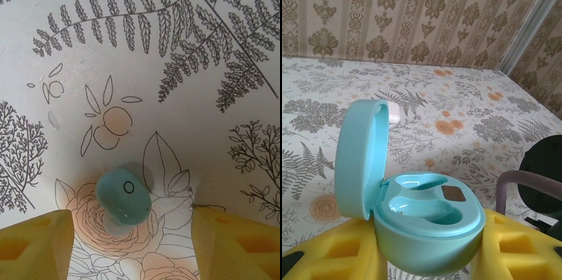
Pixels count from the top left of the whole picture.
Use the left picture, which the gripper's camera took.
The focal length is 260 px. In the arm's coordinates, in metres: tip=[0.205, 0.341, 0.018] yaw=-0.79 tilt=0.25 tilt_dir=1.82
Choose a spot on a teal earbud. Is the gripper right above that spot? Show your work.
Teal earbud: pixel (122, 196)
Spot straight below the gripper: (132, 220)
Gap right in the image ≈ -0.003 m
Gap up in the image ≈ 0.011 m
Image right, in the arm's axes = (cos(yaw), sin(yaw)) = (cos(-0.79), sin(-0.79)) = (0.704, -0.710)
Image up, in the arm's axes = (-sin(yaw), cos(yaw)) = (0.710, 0.704)
Move = gap right · image right + gap up · image up = -0.003 · (0.704, -0.710) + 0.011 · (0.710, 0.704) = (0.006, 0.010) m
New position = tip + move = (0.205, 0.341) + (0.006, 0.010) = (0.211, 0.351) m
Distance to move = √(0.006² + 0.010²) = 0.012 m
Lined up (within 0.02 m)? 0.012 < 0.02, so yes
